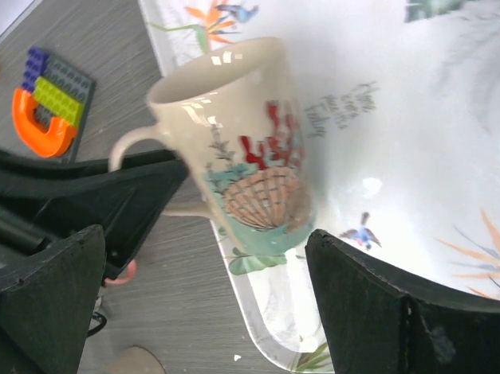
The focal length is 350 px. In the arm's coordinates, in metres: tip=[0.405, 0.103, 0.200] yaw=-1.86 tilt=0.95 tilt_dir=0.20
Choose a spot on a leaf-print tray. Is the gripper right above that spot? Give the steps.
Leaf-print tray: at (423, 72)
Going straight down, the gripper lands at: (289, 211)
Error right in the image ≈ 0.073 m
Error up in the image ≈ 0.099 m
Image right, in the arm's axes = (cos(yaw), sin(yaw)) = (cos(-1.86), sin(-1.86)) = (-0.285, -0.958)
Image up, in the arm's axes = (-sin(yaw), cos(yaw)) = (0.958, -0.285)
Move = error right × image right + error up × image up = 0.073 × (-0.285, -0.958) + 0.099 × (0.958, -0.285) = (0.074, -0.098) m
Target = tip + move = (0.405, 0.103) + (0.074, -0.098) = (0.479, 0.005) m
Length of the move = √(0.074² + (-0.098)²) = 0.123 m
Lined up (within 0.02 m)? 0.123 ≥ 0.02, so no
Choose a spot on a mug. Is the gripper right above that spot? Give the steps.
Mug: at (222, 103)
Going straight down, the gripper lands at: (289, 211)
Error right in the image ≈ -0.015 m
Error up in the image ≈ 0.064 m
Image right, in the arm's axes = (cos(yaw), sin(yaw)) = (cos(-1.86), sin(-1.86)) = (-0.285, -0.958)
Image up, in the arm's axes = (-sin(yaw), cos(yaw)) = (0.958, -0.285)
Move = error right × image right + error up × image up = -0.015 × (-0.285, -0.958) + 0.064 × (0.958, -0.285) = (0.066, -0.004) m
Target = tip + move = (0.405, 0.103) + (0.066, -0.004) = (0.471, 0.099) m
Length of the move = √(0.066² + (-0.004)²) = 0.066 m
Lined up (within 0.02 m)? 0.066 ≥ 0.02, so no
